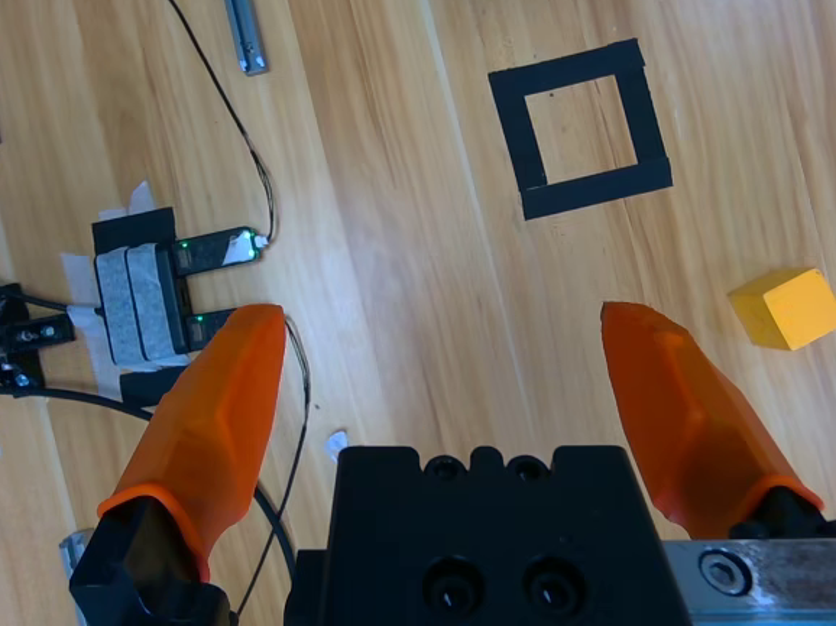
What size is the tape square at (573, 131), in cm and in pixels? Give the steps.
Physical span ≈ 10.2 cm
Opposite edges: (507, 147), (655, 112)
Apparent span = √((655 - 507)² + (147 - 112)²) = 152 px
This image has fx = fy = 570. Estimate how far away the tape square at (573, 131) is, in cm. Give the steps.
Distance = focal length · physical span / apparent span = 570 · 10.2 / 152 = 38.2 cm
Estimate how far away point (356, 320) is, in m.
0.380
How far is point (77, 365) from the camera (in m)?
0.380
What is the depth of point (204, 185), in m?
0.379
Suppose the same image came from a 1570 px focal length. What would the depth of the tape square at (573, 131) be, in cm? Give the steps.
Distance = focal length · physical span / apparent span = 1570 · 10.2 / 152 = 105.4 cm
